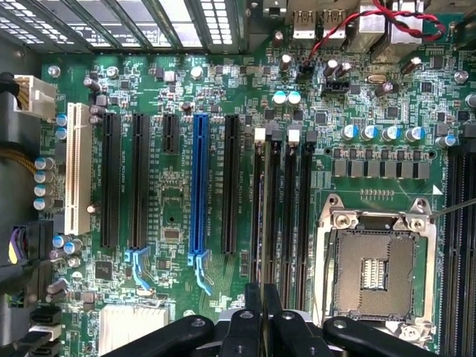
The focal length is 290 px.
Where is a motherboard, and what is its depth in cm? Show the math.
Position in the image: (207, 175)
Opposite edges: (41, 194), (446, 188)
Size in pixels = √((446 − 41)² + (194 − 188)²) = 405 px
Actual size ≈ 26.9 cm
Distance from the camera = focal length × actual size ÷ size in pixels = 290 × 26.9 ÷ 405 = 19.3 cm
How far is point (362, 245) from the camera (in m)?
0.191
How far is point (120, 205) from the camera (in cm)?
20.1
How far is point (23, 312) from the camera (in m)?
0.199
